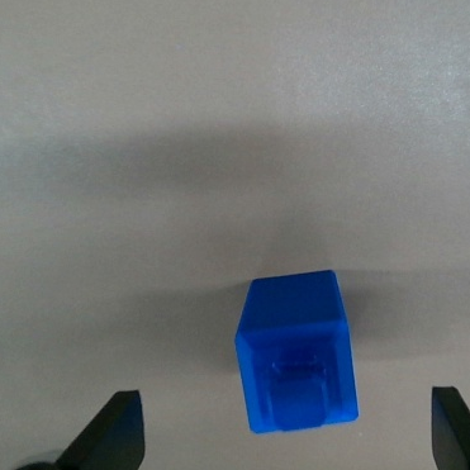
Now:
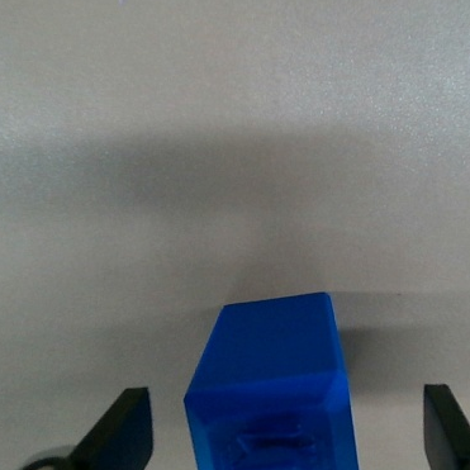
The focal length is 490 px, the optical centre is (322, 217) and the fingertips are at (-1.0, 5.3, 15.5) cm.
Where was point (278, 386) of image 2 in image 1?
[300, 329]
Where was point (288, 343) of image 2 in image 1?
[305, 304]
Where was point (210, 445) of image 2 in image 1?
[253, 368]
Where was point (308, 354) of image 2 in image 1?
[320, 311]
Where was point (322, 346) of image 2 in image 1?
[330, 307]
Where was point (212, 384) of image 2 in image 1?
[254, 328]
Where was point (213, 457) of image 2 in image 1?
[255, 376]
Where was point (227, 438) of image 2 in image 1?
[265, 364]
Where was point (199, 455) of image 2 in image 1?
[244, 375]
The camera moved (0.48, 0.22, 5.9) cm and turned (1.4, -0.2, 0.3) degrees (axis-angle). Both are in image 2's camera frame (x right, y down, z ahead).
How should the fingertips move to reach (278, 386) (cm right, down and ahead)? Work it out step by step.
Same point in image 1: (300, 329)
Lens distortion: small
Without the rotation = (300, 329) rotated by (-1.4, 0.2, -0.3) degrees = (302, 342)
Disparity in y = 342 − 386 = -44 px
Pixels from centre = 342 − 217 = 125 px
Depth = (focal length × move down − pixels from centre × move ahead) ÷ disparity = (490 × 0.22 − 125 × 5.9) ÷ (-44) = (107.8 − 737.5) ÷ (-44) = -629.7 ÷ (-44) = 14.3 cm
Right of the camera = (x − centre x) × depth ÷ focal length = (278 − 322) × 14.3 ÷ 490 = -1.3 cm
Down from the camera = (y − centre y) × depth ÷ focal length = (386 − 217) × 14.3 ÷ 490 = 4.9 cm
From the fingertips = (right, down, depth) − fingertips = (-1.3, 4.9, 14.3) − (-1.0, 5.3, 15.5) = (-0.3, -0.4, -1.2) cm
Between the fingers? yes
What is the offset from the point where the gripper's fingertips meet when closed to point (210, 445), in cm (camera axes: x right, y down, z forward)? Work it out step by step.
Same point in image 1: (253, 368)
Lens distortion: small
Without the rotation = (253, 368) rotated by (-1.4, 0.2, -0.3) degrees = (255, 381)
Disparity in y = 381 − 445 = -64 px
Pixels from centre = 381 − 217 = 164 px
Depth = (focal length × move down − pixels from centre × move ahead) ÷ disparity = (490 × 0.22 − 164 × 5.9) ÷ (-64) = (107.8 − 967.6) ÷ (-64) = -859.8 ÷ (-64) = 13.4 cm
Right of the camera = (x − centre x) × depth ÷ focal length = (210 − 322) × 13.4 ÷ 490 = -3.1 cm
Down from the camera = (y − centre y) × depth ÷ focal length = (445 − 217) × 13.4 ÷ 490 = 6.2 cm
From the fingertips = (right, down, depth) − fingertips = (-3.1, 6.2, 13.4) − (-1.0, 5.3, 15.5) = (-2.1, 0.9, -2.1) cm
Between the fingers? maybe
